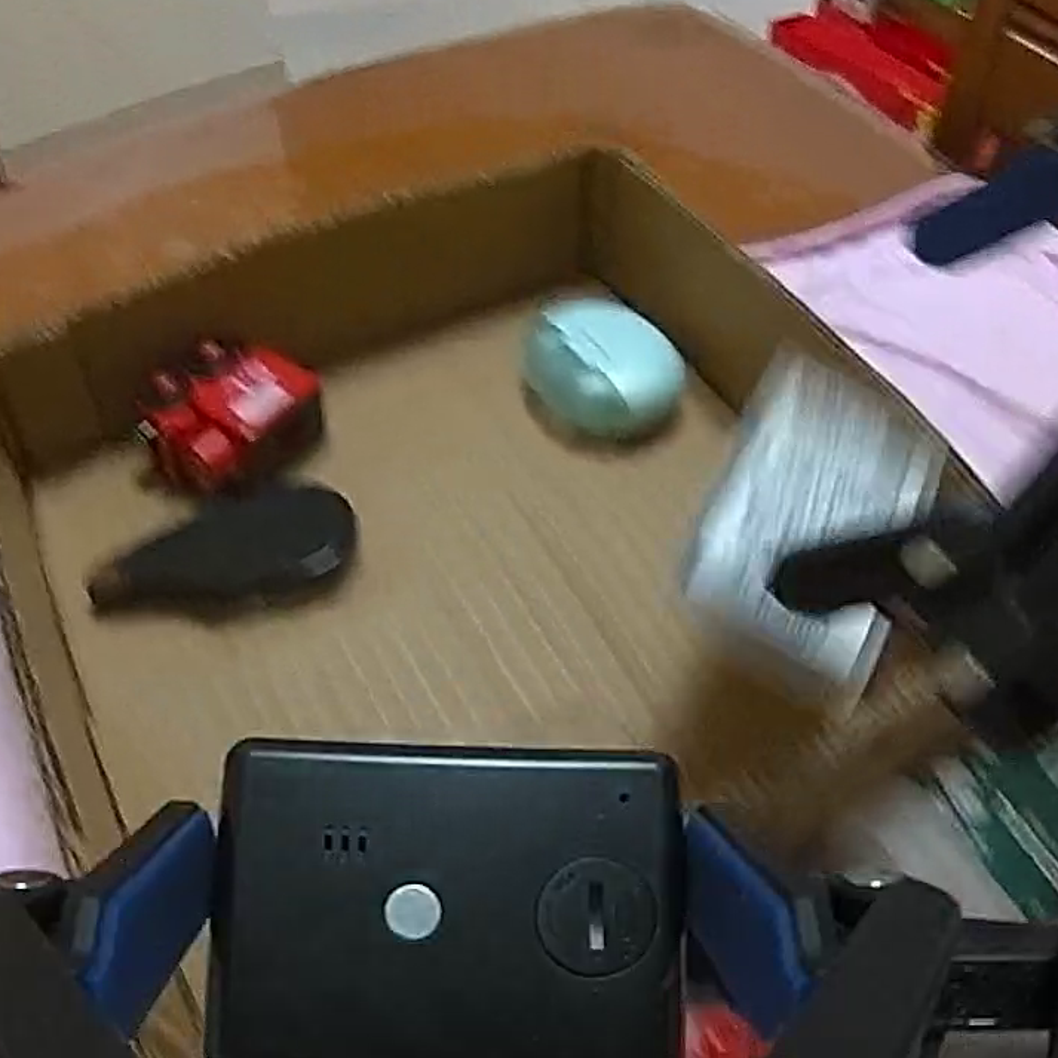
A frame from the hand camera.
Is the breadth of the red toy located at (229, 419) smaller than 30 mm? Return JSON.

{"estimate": false}

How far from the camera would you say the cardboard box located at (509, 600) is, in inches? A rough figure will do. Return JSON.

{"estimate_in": 13}

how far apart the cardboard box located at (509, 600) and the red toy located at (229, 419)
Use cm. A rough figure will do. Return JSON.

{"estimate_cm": 11}

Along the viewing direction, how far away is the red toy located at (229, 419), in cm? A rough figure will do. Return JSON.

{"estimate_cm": 35}

